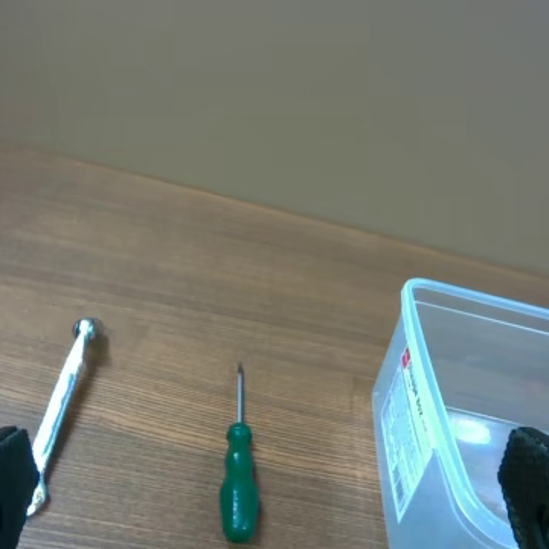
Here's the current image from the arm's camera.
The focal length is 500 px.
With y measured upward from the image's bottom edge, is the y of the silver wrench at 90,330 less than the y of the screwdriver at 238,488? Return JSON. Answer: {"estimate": "no"}
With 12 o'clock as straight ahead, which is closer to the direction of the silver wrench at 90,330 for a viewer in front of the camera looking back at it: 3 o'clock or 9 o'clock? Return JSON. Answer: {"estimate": "3 o'clock"}
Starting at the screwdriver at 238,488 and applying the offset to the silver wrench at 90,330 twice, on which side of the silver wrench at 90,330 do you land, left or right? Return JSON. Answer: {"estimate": "left"}
